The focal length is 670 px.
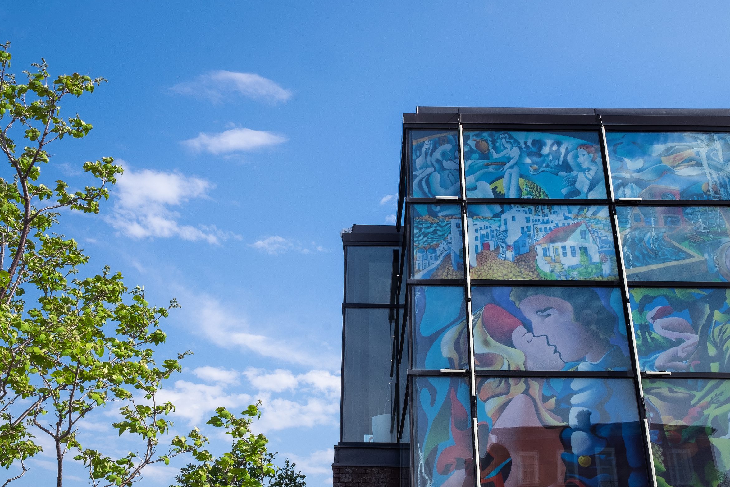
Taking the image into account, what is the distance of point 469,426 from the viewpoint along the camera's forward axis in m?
11.1

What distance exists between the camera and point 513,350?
11.7m

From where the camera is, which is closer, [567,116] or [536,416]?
[536,416]

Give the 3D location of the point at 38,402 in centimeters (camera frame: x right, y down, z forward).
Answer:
(-474, 231, 973)

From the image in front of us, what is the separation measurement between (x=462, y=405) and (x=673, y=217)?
220 inches

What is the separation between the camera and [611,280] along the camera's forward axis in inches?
479

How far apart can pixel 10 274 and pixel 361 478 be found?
874 centimetres

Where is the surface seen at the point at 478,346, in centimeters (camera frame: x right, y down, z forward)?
(200, 181, 1171)

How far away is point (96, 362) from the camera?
30.0 feet

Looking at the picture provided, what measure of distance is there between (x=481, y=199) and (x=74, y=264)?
24.1 ft

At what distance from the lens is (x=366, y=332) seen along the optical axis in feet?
56.1

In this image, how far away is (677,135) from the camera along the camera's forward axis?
13469 millimetres

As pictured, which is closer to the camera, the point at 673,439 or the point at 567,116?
the point at 673,439

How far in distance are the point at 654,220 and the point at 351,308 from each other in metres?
7.80

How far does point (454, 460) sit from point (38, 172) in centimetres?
791

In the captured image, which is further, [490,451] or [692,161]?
[692,161]

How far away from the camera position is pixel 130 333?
1115cm

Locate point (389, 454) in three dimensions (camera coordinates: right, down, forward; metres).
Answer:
(0.55, 4.81, 15.22)

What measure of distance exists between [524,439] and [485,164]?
531 centimetres

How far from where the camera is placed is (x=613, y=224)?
1266 centimetres

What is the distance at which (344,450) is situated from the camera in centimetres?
1525
